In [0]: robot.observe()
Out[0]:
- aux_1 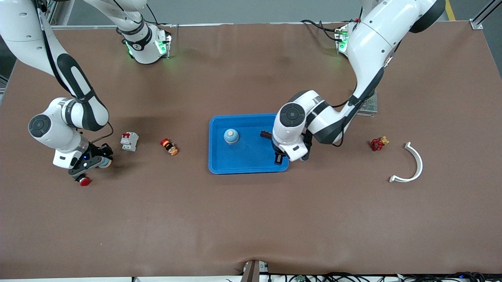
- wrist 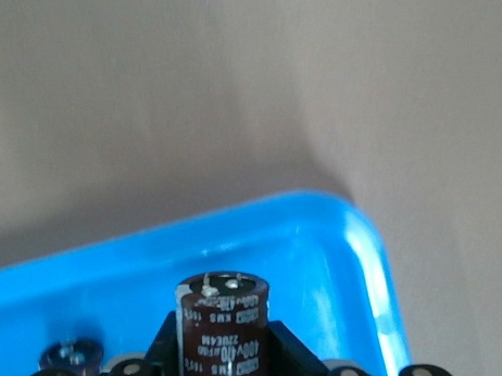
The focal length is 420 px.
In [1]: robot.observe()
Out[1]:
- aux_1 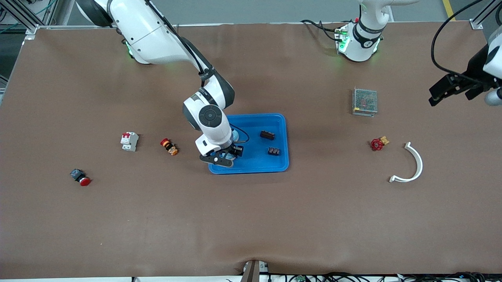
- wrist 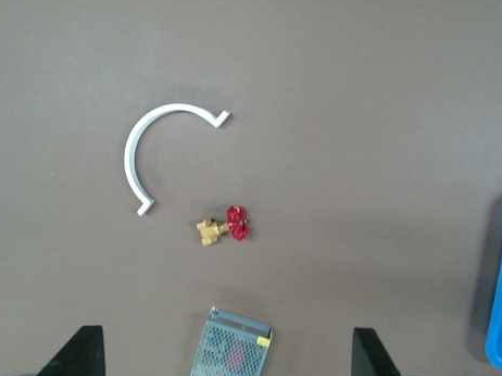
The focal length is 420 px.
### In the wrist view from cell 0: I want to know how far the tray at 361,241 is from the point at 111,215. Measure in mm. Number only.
121

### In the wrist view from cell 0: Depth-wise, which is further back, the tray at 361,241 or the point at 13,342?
point at 13,342

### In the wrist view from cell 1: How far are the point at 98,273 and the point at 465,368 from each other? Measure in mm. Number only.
587

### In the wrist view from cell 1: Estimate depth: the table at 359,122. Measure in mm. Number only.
614

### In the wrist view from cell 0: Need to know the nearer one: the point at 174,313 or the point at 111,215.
point at 174,313

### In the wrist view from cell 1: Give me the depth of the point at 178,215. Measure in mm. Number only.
644

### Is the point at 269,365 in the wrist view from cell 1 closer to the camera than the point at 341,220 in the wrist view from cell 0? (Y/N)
N

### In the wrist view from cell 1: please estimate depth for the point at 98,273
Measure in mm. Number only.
659

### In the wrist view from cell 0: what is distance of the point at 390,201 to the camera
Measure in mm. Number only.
205

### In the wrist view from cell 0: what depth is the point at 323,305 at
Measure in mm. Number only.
211

